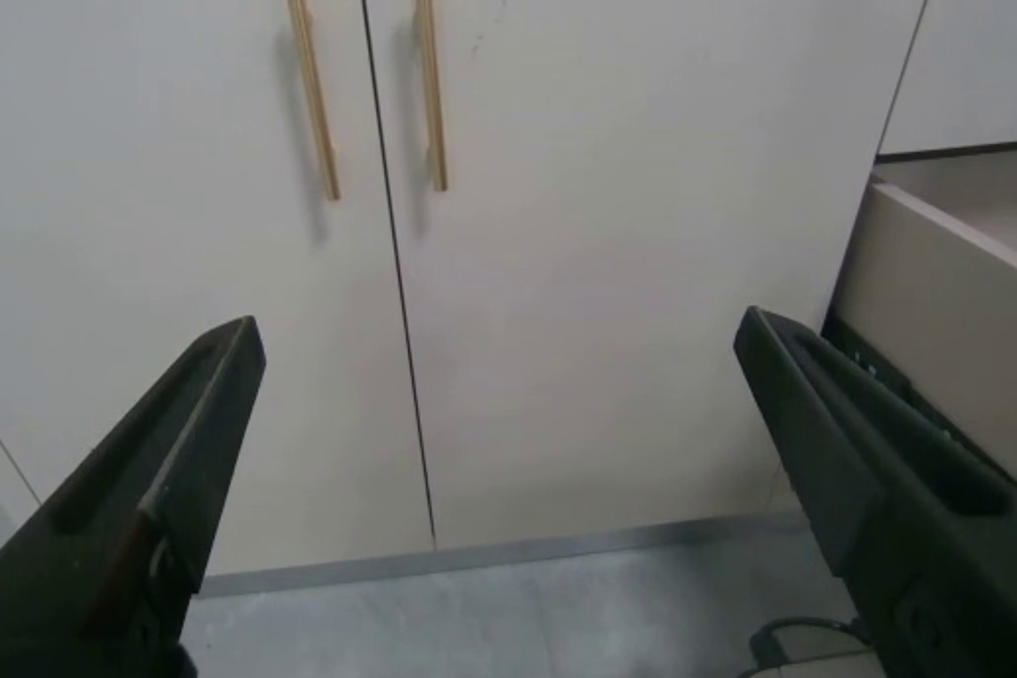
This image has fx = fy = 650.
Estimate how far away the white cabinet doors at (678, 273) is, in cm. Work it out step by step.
True size ≈ 41.0 cm
Edges: (403, 273), (834, 273)
Size in the image = 834 - 403 = 431 px
Distance = focal length × true size / size in the image = 650 × 41.0 / 431 = 61.8 cm
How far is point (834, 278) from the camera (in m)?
0.616
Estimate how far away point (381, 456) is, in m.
0.697
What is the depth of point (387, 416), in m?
0.666
